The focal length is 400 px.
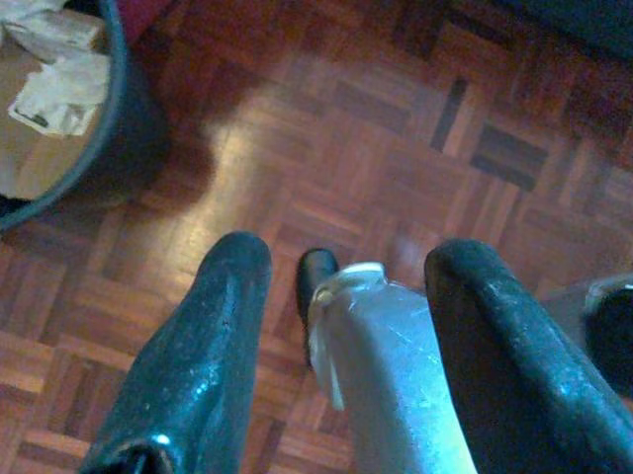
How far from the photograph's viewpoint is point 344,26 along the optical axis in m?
0.622

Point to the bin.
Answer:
(129, 128)

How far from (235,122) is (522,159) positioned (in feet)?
1.569

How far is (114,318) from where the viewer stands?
24.16 inches

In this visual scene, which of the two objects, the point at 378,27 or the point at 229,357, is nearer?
the point at 229,357

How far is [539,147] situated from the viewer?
0.671 metres

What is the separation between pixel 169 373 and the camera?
2.20 inches

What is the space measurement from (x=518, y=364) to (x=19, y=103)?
0.564 m

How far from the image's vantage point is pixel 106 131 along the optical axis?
0.323m

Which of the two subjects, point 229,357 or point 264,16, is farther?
point 264,16

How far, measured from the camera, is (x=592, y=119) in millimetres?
677

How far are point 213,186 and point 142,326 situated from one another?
243mm

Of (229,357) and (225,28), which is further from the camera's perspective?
(225,28)

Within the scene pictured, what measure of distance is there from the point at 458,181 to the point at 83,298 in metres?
0.623

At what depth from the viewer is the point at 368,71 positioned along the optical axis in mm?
631

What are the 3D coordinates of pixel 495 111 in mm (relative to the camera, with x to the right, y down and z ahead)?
(297, -211, 657)

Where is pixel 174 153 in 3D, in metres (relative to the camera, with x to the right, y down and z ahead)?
(-0.217, -0.129, 0.608)

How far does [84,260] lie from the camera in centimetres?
60.7
